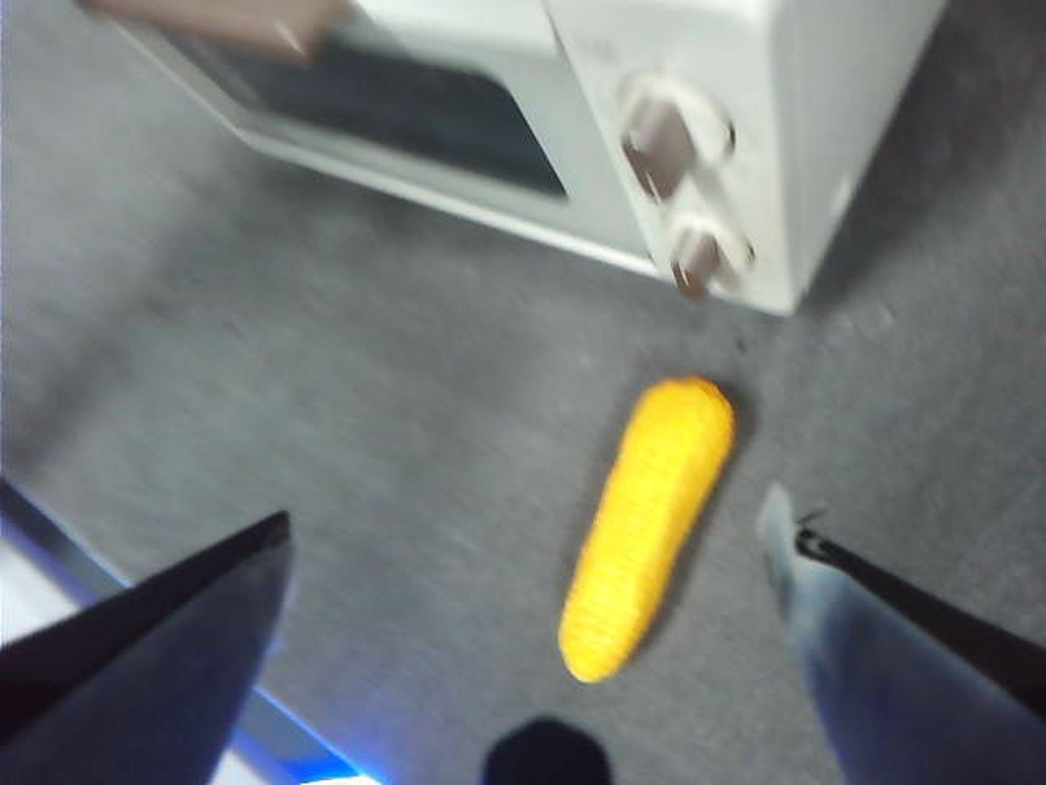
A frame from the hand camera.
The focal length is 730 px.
<question>Tell me how wide the corn is.
[1] 1.2 cm
[2] 0.7 cm
[3] 2.1 cm
[4] 3.7 cm</question>
<answer>4</answer>
<question>What depth would a depth sensor at the camera report for the corn?
[1] 10.3 cm
[2] 30.6 cm
[3] 17.7 cm
[4] 52.9 cm</question>
<answer>2</answer>
<question>How long is the corn from one end to the other?
[1] 13.4 cm
[2] 7.0 cm</question>
<answer>1</answer>
